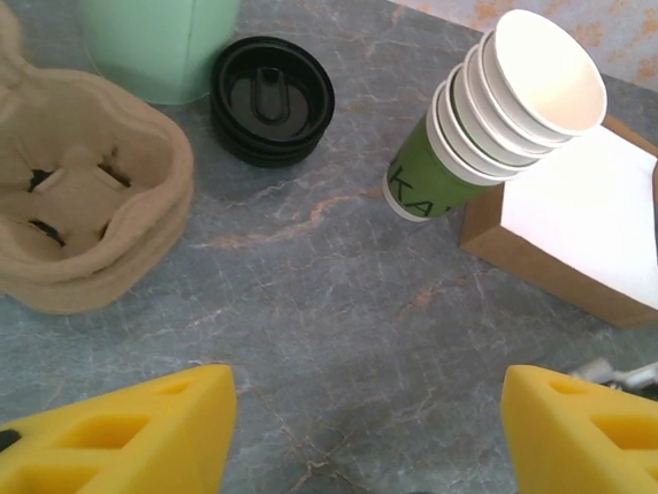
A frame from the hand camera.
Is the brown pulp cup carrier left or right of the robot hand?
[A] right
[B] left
B
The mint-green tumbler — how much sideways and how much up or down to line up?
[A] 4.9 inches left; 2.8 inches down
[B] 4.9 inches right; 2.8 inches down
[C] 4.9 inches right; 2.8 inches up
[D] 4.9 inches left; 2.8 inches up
D
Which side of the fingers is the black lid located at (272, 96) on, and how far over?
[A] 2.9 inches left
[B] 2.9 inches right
A
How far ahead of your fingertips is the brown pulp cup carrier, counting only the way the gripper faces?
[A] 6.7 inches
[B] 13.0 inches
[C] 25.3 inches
A
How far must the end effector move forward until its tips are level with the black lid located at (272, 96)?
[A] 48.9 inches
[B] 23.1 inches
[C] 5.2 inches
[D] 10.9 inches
D
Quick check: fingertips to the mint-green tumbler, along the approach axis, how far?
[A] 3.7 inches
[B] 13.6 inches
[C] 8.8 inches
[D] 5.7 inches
C
